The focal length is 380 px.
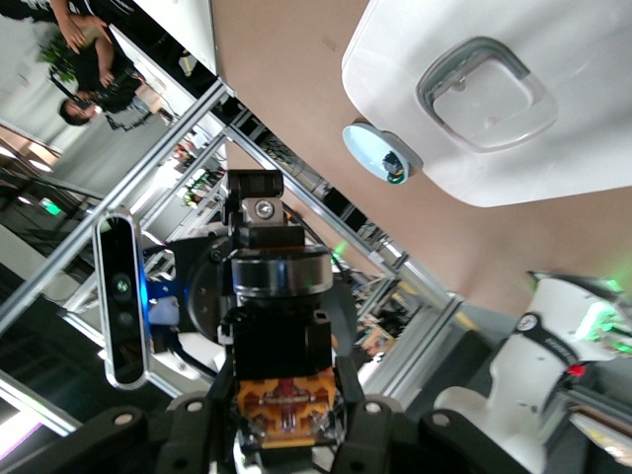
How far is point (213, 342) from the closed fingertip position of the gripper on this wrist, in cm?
11.9

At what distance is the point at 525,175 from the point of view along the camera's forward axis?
341mm

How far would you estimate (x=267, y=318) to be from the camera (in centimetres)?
13.9

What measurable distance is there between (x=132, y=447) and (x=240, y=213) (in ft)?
0.323

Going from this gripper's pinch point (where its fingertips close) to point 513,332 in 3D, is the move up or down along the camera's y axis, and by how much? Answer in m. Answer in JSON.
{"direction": "down", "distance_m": 0.137}

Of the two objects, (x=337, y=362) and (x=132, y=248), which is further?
(x=132, y=248)

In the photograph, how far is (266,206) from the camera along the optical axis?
0.167 meters

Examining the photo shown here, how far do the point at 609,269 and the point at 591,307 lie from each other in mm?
100

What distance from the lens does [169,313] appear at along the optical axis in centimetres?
27.5

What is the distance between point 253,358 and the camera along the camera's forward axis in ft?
0.446

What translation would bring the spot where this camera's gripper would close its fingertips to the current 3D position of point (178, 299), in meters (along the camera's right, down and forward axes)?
(-0.089, -0.016, 0.108)

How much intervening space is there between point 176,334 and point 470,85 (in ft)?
0.965

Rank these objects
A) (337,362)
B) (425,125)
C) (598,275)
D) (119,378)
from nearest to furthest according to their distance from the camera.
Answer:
(337,362) < (119,378) < (425,125) < (598,275)

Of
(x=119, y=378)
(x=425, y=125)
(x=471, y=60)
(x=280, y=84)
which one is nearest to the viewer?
(x=119, y=378)

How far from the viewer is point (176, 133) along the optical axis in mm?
1272

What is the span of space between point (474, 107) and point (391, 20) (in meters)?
0.098

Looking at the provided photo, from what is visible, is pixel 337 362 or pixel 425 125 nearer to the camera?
pixel 337 362

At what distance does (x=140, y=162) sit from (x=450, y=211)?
3.213ft

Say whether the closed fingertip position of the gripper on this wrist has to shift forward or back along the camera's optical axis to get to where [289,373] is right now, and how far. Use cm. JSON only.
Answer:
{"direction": "back", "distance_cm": 2.6}

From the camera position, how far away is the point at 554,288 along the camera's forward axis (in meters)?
0.763

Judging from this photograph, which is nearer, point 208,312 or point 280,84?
point 208,312

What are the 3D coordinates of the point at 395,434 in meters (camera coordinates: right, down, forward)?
(0.022, 0.057, 0.109)

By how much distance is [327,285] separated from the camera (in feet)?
0.469

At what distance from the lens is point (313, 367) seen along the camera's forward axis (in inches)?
5.52

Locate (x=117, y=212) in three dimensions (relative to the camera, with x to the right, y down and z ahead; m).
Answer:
(-0.127, -0.016, 0.240)

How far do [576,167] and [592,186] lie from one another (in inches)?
0.81

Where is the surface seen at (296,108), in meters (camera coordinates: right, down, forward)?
(-0.060, -0.356, 1.042)
